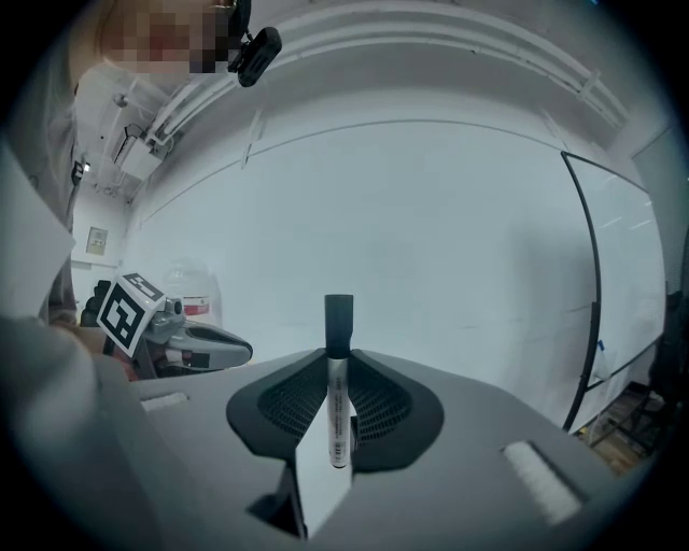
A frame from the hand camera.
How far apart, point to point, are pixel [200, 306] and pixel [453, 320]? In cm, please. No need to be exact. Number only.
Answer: 123
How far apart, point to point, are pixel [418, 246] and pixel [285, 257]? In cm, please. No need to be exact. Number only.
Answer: 59
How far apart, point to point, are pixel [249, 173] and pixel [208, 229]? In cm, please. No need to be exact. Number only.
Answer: 48
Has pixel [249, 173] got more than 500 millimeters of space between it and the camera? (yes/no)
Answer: yes
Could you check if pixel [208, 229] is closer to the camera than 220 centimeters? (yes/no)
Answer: yes
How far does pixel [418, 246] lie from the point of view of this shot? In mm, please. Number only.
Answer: 617
